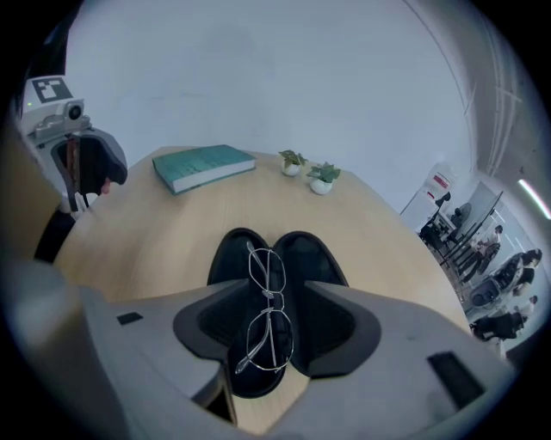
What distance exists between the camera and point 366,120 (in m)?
0.55

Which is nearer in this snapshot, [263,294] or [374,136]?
[263,294]

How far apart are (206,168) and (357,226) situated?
0.39m

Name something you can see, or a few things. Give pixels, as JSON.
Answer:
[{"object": "glasses case", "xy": [313, 258]}]

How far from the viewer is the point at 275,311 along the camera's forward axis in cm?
11.6

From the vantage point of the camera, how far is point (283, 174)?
0.41 m

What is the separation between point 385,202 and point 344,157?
0.37 meters

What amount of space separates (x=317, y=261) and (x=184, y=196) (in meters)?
0.27

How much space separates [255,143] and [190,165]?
15.80 inches

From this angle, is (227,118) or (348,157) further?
(348,157)

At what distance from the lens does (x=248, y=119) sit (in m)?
0.49

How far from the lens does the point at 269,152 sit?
0.61 meters

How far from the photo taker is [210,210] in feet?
0.74

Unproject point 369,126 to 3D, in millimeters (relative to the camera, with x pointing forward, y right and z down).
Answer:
(574, 558, -534)

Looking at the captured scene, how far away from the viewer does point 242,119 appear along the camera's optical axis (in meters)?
0.49

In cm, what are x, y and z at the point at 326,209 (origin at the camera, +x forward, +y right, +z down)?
(31.6, 13.0, -1.9)

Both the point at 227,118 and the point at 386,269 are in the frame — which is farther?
the point at 227,118

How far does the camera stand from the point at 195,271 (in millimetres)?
141
